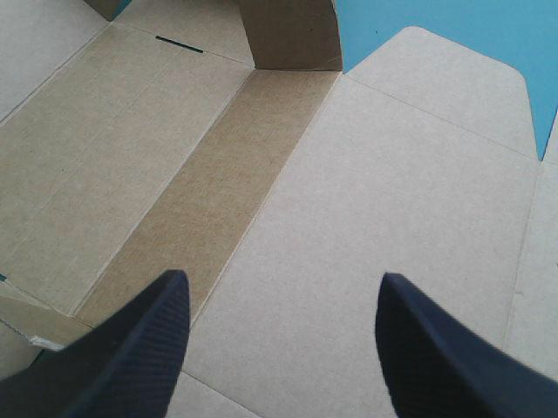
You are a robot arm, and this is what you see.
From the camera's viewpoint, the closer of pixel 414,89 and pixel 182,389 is pixel 182,389.
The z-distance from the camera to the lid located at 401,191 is 0.348 m.
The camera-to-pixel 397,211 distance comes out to 0.338 m.
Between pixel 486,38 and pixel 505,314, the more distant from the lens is pixel 486,38.
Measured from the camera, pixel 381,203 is 0.342 m away.
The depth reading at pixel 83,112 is 0.411 m.
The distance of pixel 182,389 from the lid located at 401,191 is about 0.216 m.
